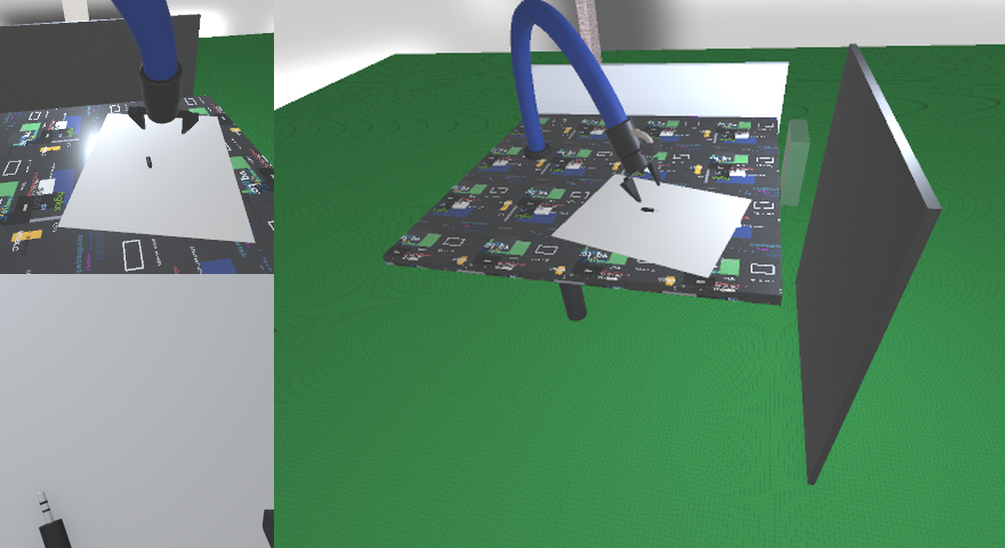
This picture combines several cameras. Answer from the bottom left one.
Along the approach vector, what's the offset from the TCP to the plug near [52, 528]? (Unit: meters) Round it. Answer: 0.05
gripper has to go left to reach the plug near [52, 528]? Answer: Yes
